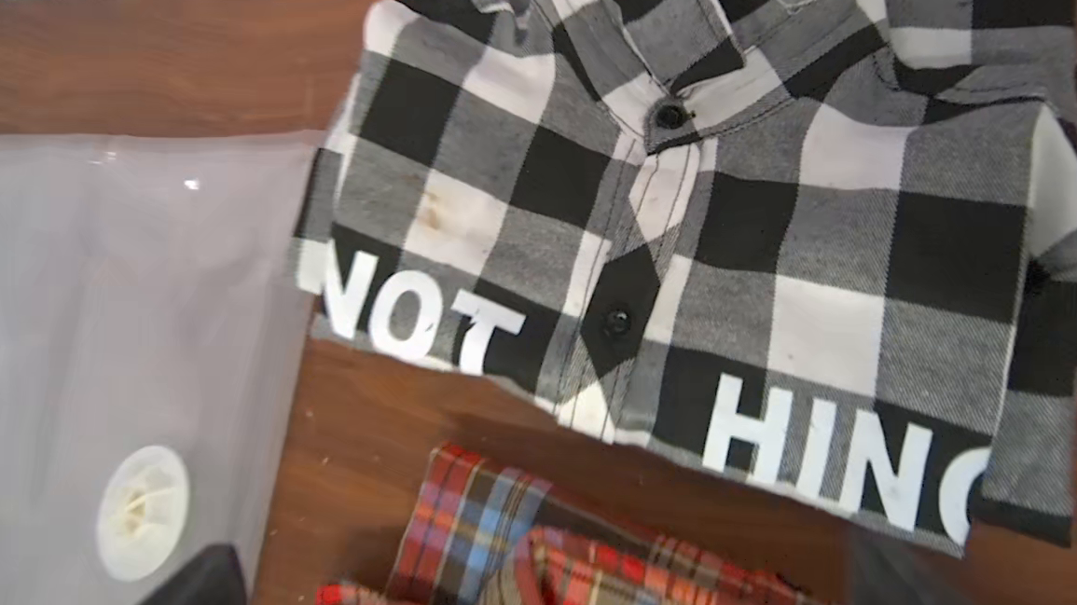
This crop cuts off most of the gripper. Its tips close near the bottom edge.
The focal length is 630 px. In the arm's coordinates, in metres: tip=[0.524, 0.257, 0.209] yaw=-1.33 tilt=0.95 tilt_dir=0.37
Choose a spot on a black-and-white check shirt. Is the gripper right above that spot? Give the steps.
Black-and-white check shirt: at (714, 240)
Going straight down, the gripper lands at: (579, 568)
Offset right in the image ~ 0.064 m
Offset up in the image ~ 0.115 m
Image right, in the arm's axes = (cos(yaw), sin(yaw)) = (cos(-1.33), sin(-1.33)) = (0.238, -0.971)
Image up, in the arm's axes = (-sin(yaw), cos(yaw)) = (0.971, 0.238)
Move = offset right * image right + offset up * image up = 0.064 * (0.238, -0.971) + 0.115 * (0.971, 0.238) = (0.127, -0.035) m
Goal = tip + move = (0.524, 0.257) + (0.127, -0.035) = (0.651, 0.222) m
Length of the move = sqrt(0.127**2 + (-0.035)**2) = 0.132 m
Lined up (within 0.02 m)? 0.132 >= 0.02, so no
